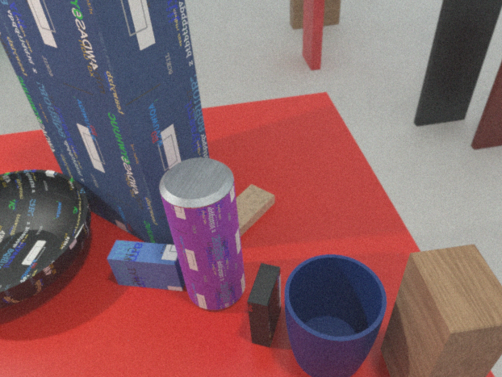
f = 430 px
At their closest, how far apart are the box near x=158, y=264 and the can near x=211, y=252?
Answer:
Approx. 4 millimeters.
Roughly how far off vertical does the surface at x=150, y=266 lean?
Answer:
Approx. 1°.
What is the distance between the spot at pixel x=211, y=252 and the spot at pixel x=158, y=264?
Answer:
Approx. 73 millimeters.
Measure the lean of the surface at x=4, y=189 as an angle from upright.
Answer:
Approx. 16°.
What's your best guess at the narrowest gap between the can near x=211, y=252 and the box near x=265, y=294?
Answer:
Approx. 22 millimeters.
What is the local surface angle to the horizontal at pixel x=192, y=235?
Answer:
Approx. 90°.
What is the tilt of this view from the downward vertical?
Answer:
Approx. 48°.
